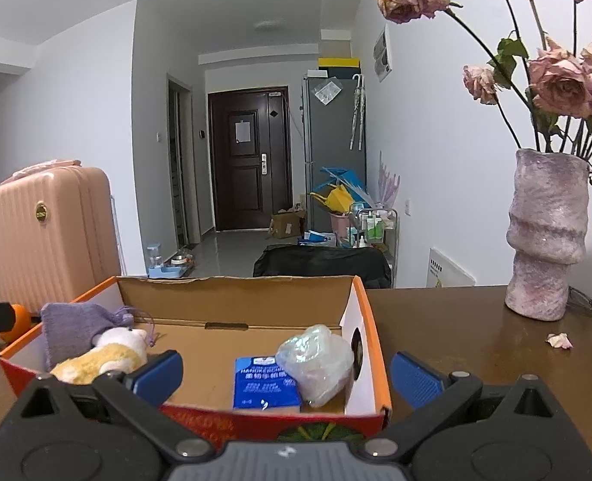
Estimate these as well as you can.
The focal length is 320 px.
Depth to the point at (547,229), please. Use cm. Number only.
32.7

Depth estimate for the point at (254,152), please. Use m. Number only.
4.511

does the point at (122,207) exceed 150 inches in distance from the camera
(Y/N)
N

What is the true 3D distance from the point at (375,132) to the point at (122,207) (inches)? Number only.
85.7

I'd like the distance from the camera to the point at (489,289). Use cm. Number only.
48.3

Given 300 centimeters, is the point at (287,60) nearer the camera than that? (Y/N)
N

